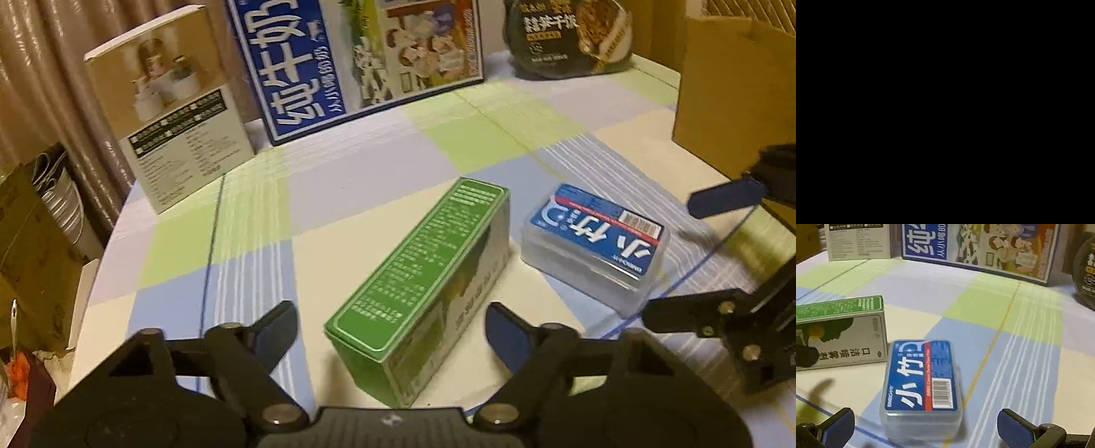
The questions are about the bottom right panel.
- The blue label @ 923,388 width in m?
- In reality, the blue label @ 923,388 is 0.048 m wide.
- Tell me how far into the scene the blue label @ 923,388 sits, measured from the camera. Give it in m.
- From the lens, the blue label @ 923,388 is about 0.171 m away.
